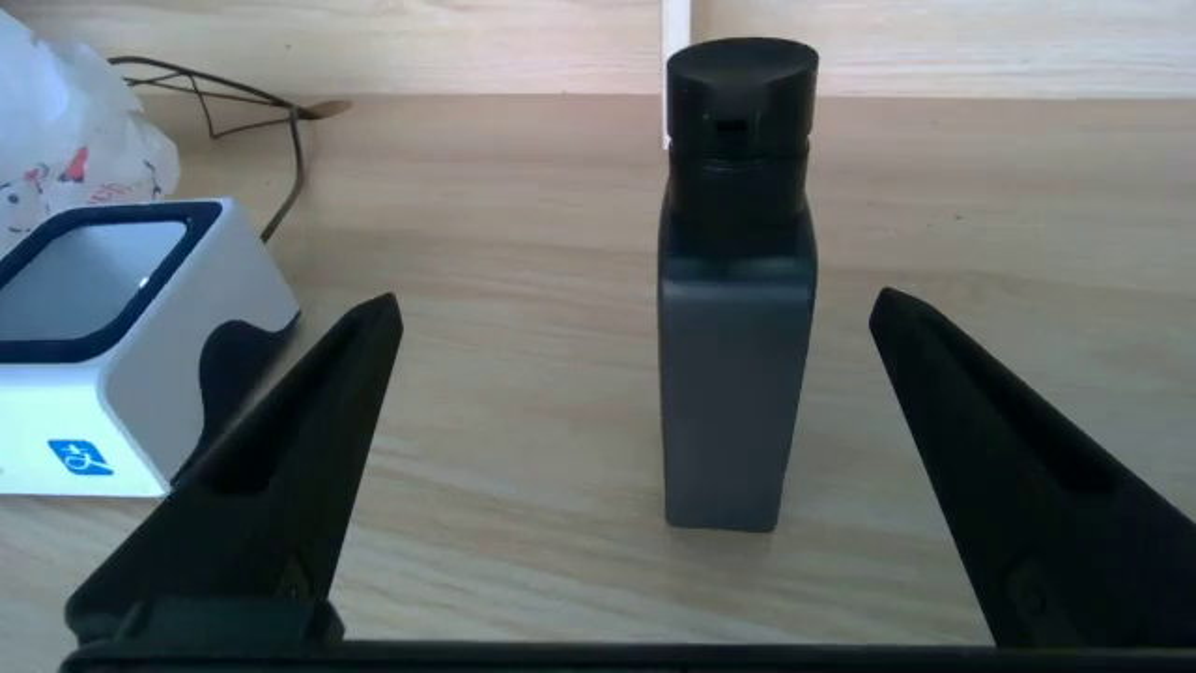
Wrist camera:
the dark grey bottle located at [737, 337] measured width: 3.3 centimeters
